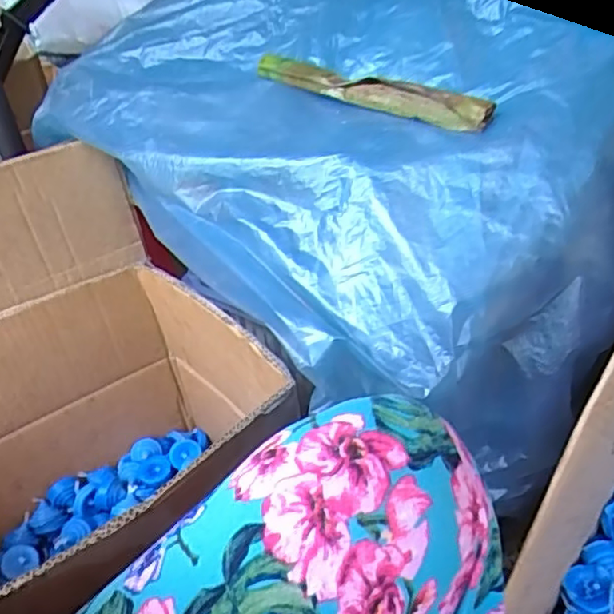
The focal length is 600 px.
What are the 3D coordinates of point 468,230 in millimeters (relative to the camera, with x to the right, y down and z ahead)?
(96, -45, 358)

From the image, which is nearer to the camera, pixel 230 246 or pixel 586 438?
pixel 586 438

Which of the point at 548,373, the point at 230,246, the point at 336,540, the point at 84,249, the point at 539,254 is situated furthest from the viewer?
the point at 84,249

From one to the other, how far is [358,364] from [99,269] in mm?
340

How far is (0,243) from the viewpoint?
551mm

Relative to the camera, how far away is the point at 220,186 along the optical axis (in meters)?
0.424

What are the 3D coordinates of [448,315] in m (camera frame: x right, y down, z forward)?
(0.081, 0.005, 0.347)

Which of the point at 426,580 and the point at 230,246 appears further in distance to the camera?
the point at 230,246

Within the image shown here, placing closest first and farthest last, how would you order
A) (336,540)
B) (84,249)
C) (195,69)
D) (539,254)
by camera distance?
1. (336,540)
2. (539,254)
3. (195,69)
4. (84,249)

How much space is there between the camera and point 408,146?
1.245ft

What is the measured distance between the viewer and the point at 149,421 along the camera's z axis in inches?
27.76

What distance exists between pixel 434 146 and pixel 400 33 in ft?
0.426

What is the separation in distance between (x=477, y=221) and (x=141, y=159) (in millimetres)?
262

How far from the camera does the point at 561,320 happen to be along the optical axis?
382 millimetres

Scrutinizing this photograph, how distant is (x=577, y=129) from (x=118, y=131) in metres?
0.357

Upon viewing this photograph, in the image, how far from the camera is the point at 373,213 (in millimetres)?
367

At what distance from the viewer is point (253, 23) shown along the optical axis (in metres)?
0.500

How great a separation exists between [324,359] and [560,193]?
0.172 m

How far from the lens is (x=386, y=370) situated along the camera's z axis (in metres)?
0.355

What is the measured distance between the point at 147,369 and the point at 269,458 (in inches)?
18.25

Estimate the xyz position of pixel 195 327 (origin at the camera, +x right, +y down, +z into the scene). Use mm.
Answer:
(-107, 20, 579)

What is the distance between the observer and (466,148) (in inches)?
14.56

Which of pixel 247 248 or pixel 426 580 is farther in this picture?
pixel 247 248
